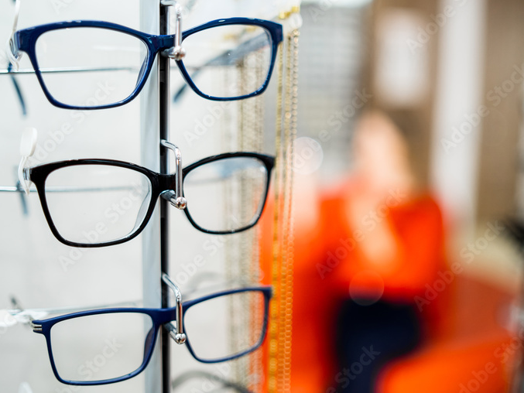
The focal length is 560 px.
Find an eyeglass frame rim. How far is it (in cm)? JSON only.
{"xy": [152, 47], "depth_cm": 25.5}
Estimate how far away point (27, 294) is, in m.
0.35
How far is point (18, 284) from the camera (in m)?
0.34
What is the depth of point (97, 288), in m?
0.36
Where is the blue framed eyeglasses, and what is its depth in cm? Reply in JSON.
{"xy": [135, 52], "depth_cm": 31.1}
